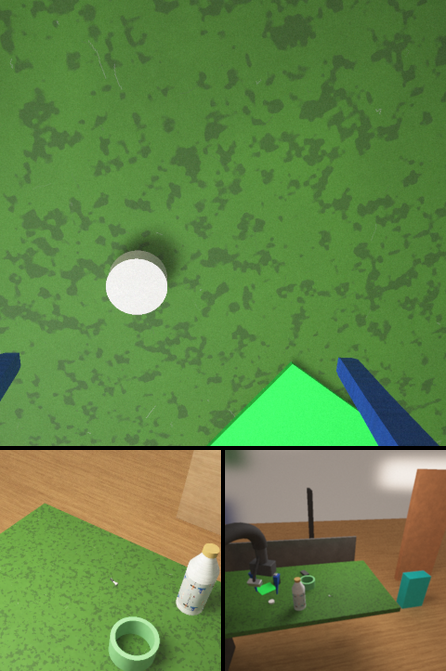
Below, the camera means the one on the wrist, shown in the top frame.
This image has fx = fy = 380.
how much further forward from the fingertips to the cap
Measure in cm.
That'd be 5.2 cm.

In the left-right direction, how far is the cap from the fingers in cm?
2.0 cm to the left, more or less.

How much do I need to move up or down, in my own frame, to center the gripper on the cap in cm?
Target offset 0.4 cm up.

